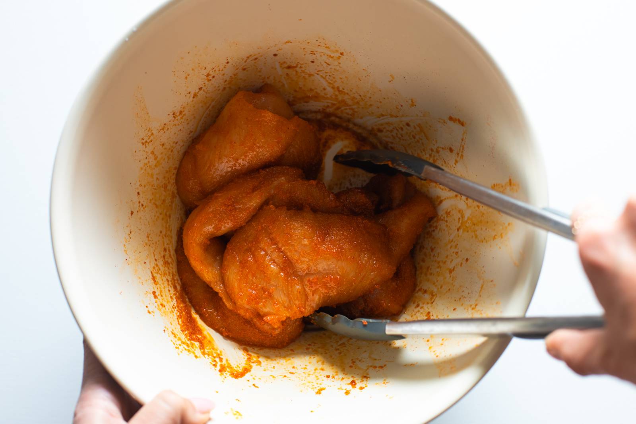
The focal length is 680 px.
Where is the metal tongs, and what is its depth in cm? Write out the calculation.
Pixel: (454, 325)
Opposite edges: (334, 160), (602, 325)
Span in pixels = √((602 - 334)² + (325 - 160)²) = 315 px
Real span ≈ 18.9 cm
Depth = focal length · real span / span in pixels = 680 · 18.9 / 315 = 40.8 cm
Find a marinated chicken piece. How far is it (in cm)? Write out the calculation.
Pixel: (315, 258)
Opposite edges: (221, 289), (433, 214)
Span in pixels = √((433 - 221)² + (289 - 214)²) = 225 px
Real span ≈ 15.4 cm
Depth = focal length · real span / span in pixels = 680 · 15.4 / 225 = 46.5 cm
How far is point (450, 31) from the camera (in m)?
0.41
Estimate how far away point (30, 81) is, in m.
0.54
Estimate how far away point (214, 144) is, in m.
0.48
